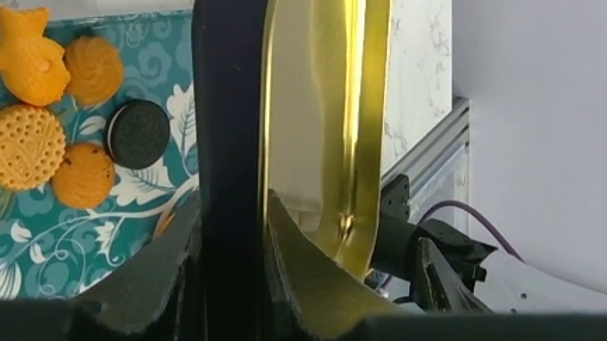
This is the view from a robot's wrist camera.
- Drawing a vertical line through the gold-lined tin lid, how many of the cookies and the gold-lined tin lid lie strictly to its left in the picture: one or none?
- one
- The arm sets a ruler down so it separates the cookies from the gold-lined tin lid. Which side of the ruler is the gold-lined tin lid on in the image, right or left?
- right
